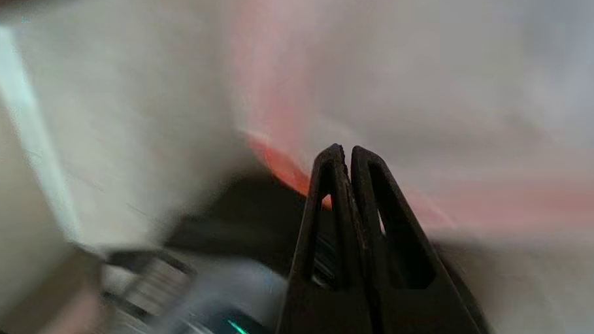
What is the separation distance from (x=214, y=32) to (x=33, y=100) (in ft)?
1.526

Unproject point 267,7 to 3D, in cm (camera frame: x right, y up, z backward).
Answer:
(-3.4, 18.7, -49.9)

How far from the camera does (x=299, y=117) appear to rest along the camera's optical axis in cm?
56.8

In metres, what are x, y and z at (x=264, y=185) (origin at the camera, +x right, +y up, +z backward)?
(-0.048, -0.027, -0.628)

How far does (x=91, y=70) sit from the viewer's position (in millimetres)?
694

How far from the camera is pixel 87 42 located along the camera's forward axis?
662mm

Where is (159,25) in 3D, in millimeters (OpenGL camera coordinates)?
(-187, 192, -585)

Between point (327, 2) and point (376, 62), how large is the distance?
0.278ft

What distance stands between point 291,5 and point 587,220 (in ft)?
1.388

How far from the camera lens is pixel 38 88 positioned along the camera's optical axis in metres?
0.782

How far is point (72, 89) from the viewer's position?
0.740 meters

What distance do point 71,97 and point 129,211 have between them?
0.823 feet

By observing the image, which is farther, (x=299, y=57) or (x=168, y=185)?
(x=168, y=185)

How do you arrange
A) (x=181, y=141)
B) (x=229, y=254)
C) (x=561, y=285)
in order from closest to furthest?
(x=229, y=254), (x=561, y=285), (x=181, y=141)

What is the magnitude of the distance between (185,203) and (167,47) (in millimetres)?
299

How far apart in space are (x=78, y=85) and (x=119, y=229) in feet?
1.149

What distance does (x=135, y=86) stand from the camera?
0.671 m

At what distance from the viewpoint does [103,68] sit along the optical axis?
2.230 ft

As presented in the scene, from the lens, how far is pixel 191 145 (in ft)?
2.266

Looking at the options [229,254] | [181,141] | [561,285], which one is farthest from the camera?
[181,141]

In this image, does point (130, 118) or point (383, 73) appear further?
point (130, 118)

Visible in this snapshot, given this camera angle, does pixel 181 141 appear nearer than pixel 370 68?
No

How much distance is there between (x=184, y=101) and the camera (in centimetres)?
64.3
